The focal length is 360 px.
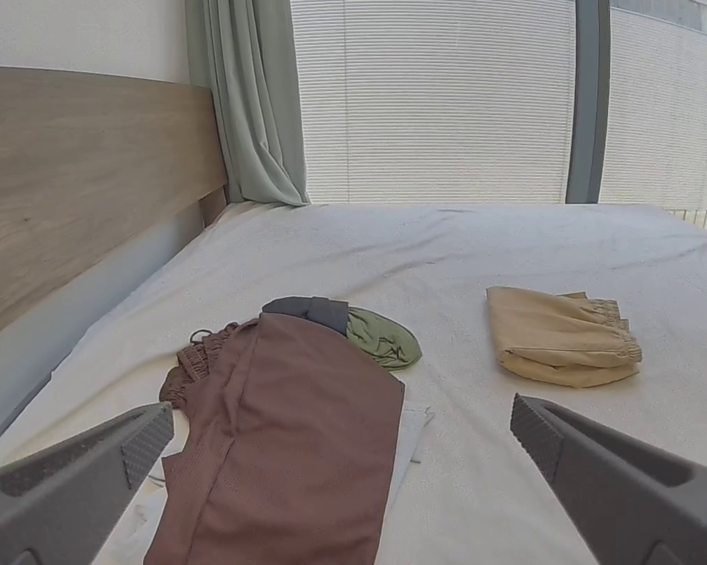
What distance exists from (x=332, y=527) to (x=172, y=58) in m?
1.289

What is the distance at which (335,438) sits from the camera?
1.285ft

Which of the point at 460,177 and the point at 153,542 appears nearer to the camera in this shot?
the point at 153,542

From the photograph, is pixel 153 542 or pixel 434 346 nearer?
pixel 153 542

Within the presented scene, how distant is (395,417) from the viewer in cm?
44.8

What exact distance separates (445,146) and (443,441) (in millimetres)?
1333

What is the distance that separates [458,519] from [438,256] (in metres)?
0.682

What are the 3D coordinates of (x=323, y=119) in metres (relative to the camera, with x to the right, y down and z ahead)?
(-0.120, -0.667, 1.390)

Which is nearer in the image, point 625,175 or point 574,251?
point 574,251

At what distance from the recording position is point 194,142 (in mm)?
1084

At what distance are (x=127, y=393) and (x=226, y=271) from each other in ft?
1.338

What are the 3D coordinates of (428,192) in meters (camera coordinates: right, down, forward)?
(0.334, -0.394, 1.562)

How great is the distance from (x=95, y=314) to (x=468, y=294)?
780mm

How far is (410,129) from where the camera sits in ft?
4.719

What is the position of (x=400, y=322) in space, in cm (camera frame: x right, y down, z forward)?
(8.6, 7.4, 66.5)

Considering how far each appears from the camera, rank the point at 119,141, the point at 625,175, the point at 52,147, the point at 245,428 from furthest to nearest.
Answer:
the point at 625,175
the point at 119,141
the point at 52,147
the point at 245,428

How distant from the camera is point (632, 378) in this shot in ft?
1.617

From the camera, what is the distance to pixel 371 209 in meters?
1.345

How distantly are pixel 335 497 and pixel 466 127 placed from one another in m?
1.502

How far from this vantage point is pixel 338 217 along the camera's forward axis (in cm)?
125.1

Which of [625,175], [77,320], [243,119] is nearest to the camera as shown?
[77,320]

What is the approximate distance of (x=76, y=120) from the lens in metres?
0.547

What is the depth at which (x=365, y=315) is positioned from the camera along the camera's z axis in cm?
61.9
